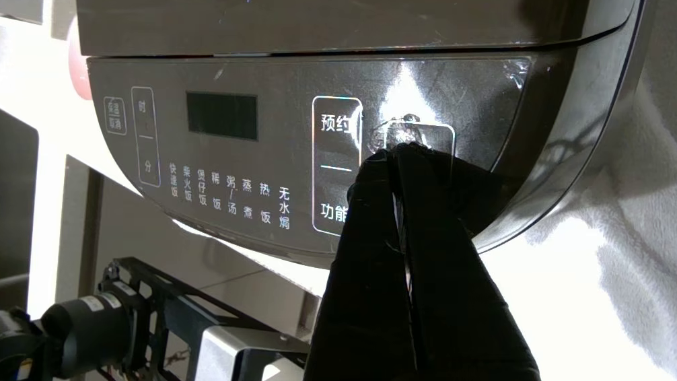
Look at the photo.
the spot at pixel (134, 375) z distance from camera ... 53 cm
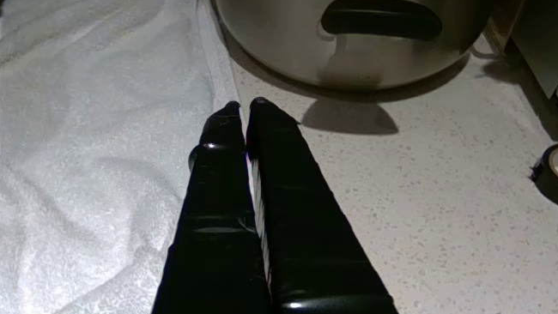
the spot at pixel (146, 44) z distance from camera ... 49 cm
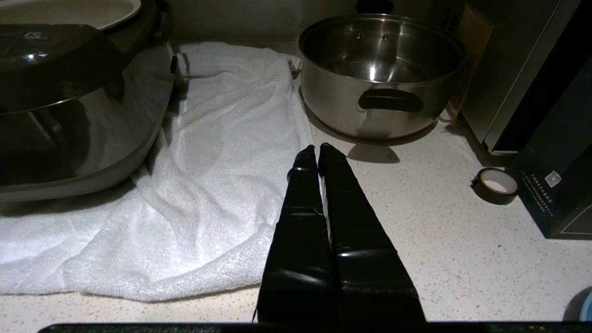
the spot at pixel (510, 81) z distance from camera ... 34 cm
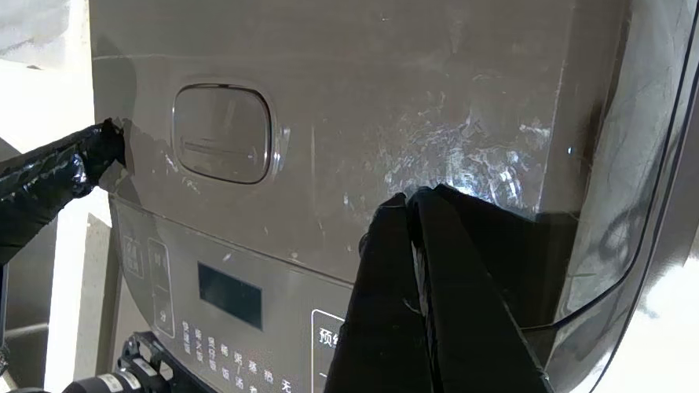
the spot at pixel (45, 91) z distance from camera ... 84 cm
